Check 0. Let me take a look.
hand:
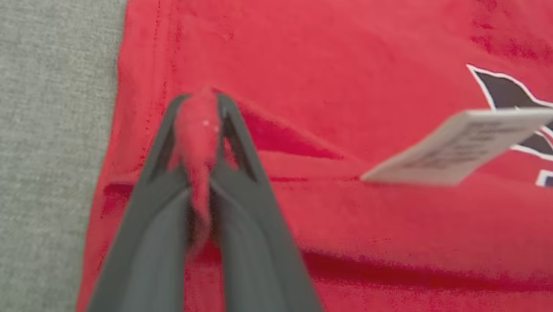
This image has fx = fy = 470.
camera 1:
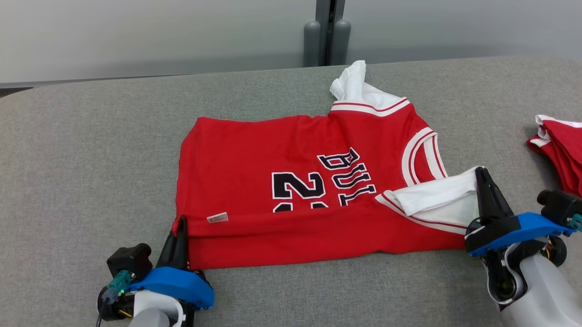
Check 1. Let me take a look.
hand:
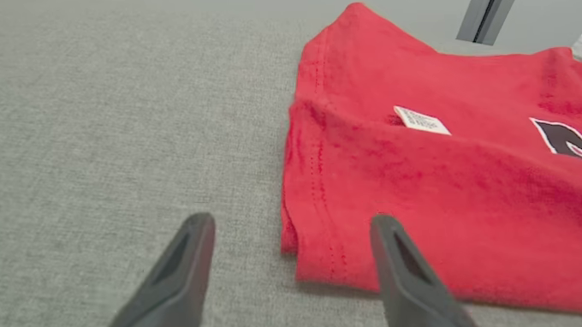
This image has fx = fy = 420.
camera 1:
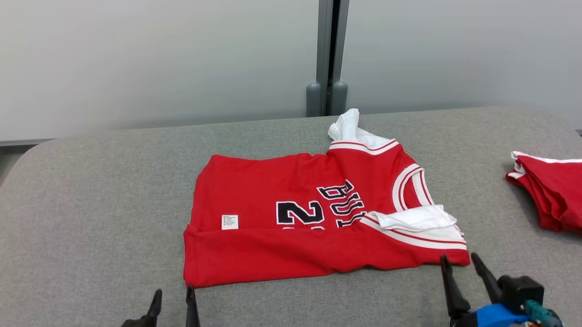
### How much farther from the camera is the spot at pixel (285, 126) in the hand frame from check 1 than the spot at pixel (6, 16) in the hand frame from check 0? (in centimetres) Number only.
8.8

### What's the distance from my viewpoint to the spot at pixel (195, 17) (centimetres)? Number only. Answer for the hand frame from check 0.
16.6

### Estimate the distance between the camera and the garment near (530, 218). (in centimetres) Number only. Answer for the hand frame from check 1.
17.4

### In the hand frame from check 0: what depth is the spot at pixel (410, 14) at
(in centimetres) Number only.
21.7

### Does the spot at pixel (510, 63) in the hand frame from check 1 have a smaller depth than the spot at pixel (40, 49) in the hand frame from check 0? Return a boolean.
False

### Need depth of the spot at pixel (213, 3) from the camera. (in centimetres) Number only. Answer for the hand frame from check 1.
70.7

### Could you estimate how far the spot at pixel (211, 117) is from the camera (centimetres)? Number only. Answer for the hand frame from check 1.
23.0

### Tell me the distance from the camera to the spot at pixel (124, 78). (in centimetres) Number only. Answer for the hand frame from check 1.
25.7

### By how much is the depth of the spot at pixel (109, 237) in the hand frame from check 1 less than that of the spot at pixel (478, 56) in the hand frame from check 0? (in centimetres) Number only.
5.5

